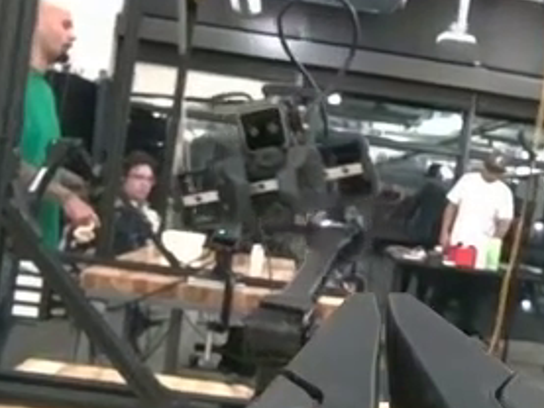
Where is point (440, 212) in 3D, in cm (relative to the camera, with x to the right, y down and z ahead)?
(108.7, 5.6, 401.4)

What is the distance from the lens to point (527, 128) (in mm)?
4375

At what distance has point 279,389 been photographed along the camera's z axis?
7.2 centimetres

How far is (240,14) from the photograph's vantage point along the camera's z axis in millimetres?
3954

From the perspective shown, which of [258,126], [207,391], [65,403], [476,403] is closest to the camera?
[476,403]

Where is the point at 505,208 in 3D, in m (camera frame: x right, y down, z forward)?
(1.440, 0.030, 3.810)

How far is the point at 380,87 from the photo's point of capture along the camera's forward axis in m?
4.413

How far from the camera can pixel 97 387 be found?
31.63 inches

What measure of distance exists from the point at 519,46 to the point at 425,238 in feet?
5.149

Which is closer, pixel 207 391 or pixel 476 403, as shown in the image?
pixel 476 403

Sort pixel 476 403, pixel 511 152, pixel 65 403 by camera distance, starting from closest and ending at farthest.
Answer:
pixel 476 403 < pixel 65 403 < pixel 511 152

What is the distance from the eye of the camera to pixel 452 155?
14.432 feet

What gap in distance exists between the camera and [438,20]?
14.126 ft

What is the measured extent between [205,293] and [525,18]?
11.765ft

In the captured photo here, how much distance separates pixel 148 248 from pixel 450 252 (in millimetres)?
2118

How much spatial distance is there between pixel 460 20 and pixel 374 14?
578mm

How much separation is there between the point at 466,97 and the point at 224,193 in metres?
4.120

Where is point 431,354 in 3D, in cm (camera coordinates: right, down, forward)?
(2.0, 1.9, 7.8)

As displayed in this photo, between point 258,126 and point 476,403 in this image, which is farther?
point 258,126

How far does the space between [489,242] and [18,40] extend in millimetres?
3407

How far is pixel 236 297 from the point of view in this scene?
5.680ft

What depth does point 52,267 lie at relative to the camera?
771mm
